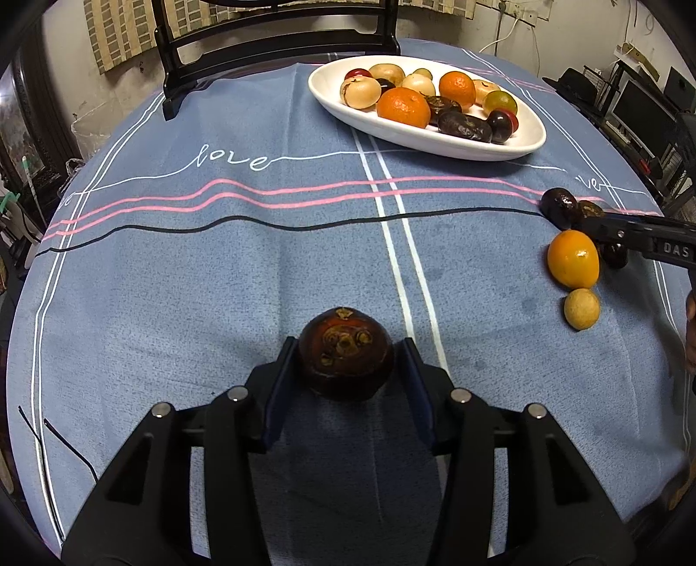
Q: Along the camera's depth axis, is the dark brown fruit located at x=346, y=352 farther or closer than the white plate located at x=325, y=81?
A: closer
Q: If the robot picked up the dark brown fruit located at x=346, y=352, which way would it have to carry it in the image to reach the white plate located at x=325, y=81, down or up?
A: up
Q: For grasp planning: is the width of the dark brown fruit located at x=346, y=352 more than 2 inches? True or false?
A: false
